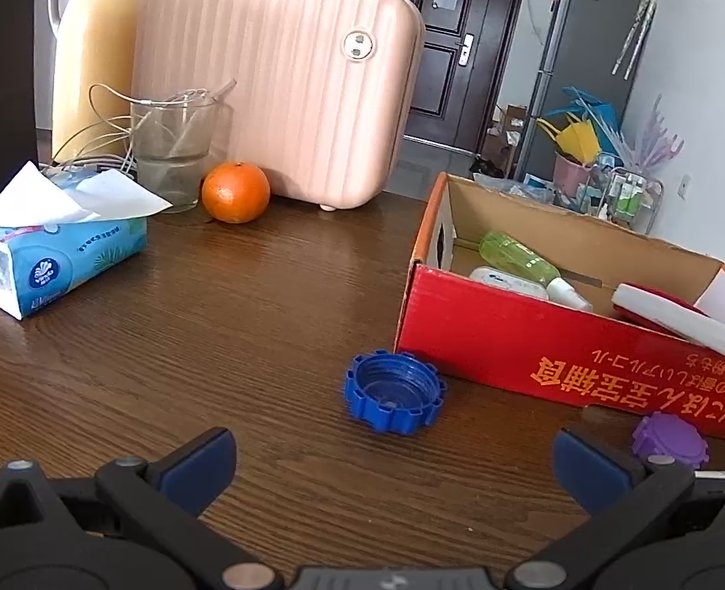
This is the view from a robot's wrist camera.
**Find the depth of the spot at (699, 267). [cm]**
~44.1 centimetres.

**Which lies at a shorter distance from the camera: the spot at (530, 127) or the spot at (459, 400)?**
The spot at (459, 400).

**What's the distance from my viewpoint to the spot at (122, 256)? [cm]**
~35.2 centimetres.

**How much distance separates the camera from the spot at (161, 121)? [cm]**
~42.4 centimetres.

